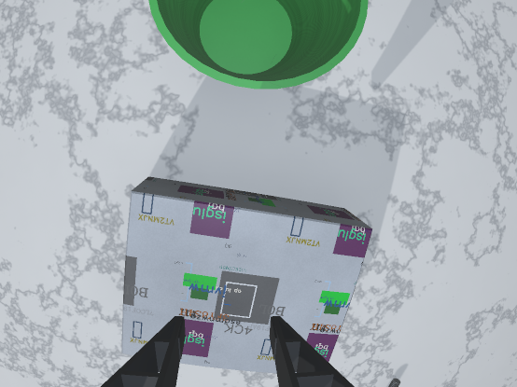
<question>Please give the three-axis offset from the jaws to the box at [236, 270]. Answer in m. Digits only. Positive means right and up and forward.</question>
<answer>[+0.004, +0.011, +0.034]</answer>
<question>Where does the cup sit relative to the end effector, in its frame, along all three axes? Answer in m. Digits only. Positive means right and up and forward.</question>
<answer>[+0.019, +0.135, +0.072]</answer>
<question>gripper to the point at [331, 154]: go left or go right?</question>
<answer>right</answer>
<question>Say whether the point at [496, 155] is less than 0.53 meters from the pincer tips. Answer yes or no.</question>
<answer>yes</answer>
<question>how far do I still have to push forward to be even with the point at [331, 154]
Answer in m. Digits only.</question>
<answer>0.079</answer>
